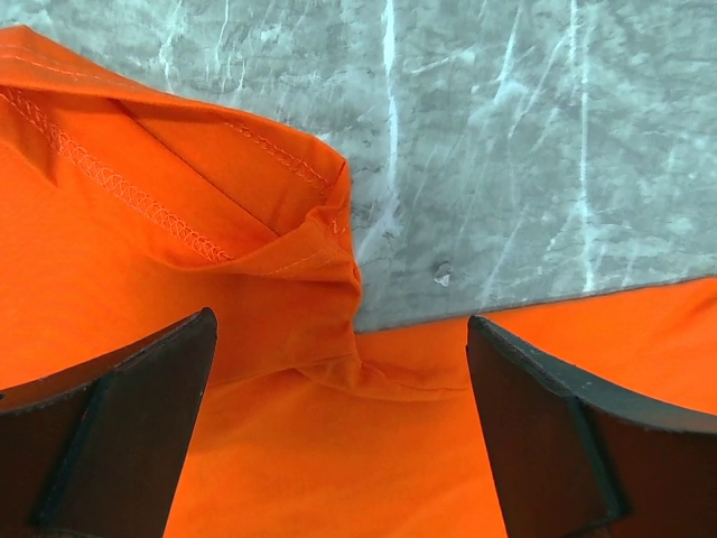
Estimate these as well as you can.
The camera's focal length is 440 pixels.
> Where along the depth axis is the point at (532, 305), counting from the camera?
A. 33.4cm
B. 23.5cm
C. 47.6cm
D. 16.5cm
B.
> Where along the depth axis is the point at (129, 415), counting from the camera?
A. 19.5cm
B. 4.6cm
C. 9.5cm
C.
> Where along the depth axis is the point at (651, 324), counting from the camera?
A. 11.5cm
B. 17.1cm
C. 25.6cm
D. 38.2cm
C.
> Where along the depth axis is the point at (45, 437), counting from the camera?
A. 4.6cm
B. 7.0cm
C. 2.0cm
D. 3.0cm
B.
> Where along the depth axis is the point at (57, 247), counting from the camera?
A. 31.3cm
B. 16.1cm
B.
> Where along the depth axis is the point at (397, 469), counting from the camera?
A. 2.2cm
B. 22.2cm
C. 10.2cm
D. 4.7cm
B.
